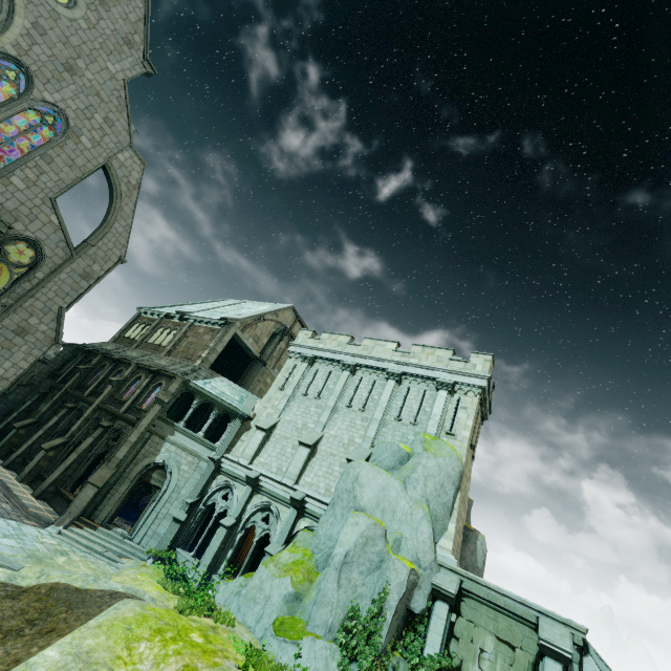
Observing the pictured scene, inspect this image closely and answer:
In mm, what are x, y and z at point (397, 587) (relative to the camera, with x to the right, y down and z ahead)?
(2227, 9001, 11977)

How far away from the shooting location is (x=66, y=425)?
74.8 feet

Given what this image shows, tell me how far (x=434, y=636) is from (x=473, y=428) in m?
9.07

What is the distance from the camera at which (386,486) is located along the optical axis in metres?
15.0

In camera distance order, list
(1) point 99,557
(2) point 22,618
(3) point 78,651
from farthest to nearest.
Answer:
(1) point 99,557 > (2) point 22,618 > (3) point 78,651

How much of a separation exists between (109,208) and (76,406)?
13.8m

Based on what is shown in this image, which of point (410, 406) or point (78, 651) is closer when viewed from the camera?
point (78, 651)

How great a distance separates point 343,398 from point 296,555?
880cm

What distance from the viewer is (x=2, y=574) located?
10.4 m

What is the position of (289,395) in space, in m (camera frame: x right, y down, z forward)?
(-3.05, 4.03, 22.44)

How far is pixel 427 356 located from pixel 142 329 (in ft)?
81.6

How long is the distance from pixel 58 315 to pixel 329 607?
21400mm

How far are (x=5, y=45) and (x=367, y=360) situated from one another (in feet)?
84.1

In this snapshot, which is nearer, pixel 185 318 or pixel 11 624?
pixel 11 624

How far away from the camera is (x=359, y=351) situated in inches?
901

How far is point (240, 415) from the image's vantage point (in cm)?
2164

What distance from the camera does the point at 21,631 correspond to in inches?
349

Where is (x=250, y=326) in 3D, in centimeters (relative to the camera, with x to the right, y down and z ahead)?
(-692, -72, 2716)

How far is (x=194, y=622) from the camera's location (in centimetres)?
1143

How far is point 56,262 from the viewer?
19984mm

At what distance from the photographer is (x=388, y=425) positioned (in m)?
18.9

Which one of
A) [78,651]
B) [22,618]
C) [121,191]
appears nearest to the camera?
[78,651]

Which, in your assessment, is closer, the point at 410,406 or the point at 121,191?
the point at 410,406
